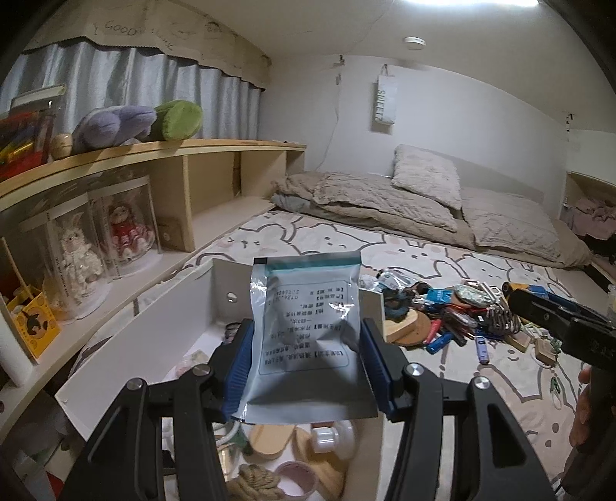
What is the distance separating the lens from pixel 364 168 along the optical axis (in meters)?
1.297

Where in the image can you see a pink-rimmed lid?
[297, 478]

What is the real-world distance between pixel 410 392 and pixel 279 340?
0.207 feet

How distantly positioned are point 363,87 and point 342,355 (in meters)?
1.474

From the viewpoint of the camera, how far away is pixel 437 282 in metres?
0.607

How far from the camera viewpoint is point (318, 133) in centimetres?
127.2

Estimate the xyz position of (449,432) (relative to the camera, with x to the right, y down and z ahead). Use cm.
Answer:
(19.8, 23.0, 21.7)

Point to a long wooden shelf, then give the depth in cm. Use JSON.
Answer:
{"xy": [216, 181], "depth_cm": 97.6}

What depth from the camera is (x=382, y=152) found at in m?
1.221

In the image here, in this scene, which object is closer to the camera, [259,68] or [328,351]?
[328,351]

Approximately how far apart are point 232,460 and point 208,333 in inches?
8.56

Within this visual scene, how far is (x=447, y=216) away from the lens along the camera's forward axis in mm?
941

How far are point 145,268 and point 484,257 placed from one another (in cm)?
119.2

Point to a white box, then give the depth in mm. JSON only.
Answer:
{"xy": [146, 324], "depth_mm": 221}

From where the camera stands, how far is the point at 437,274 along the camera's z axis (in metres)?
0.650

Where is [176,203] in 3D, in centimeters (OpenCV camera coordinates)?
(-31.1, -14.7, 50.0)

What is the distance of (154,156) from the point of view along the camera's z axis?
365 mm

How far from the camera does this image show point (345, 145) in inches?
49.76

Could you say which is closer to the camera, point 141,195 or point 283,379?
point 283,379

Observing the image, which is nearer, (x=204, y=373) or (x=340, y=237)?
(x=204, y=373)
